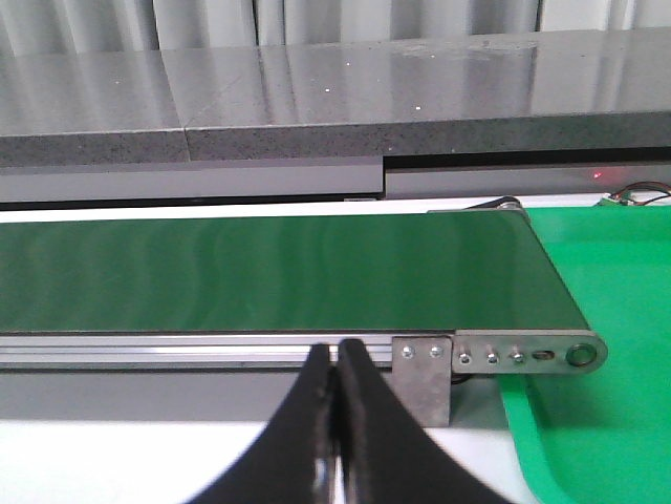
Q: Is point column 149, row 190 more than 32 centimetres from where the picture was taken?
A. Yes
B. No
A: A.
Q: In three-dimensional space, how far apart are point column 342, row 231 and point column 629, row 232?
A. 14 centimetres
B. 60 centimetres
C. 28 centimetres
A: C.
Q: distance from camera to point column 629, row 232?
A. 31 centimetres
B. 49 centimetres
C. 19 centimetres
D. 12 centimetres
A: B.
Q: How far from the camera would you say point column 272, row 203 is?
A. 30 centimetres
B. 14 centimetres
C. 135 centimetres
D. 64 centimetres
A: D.
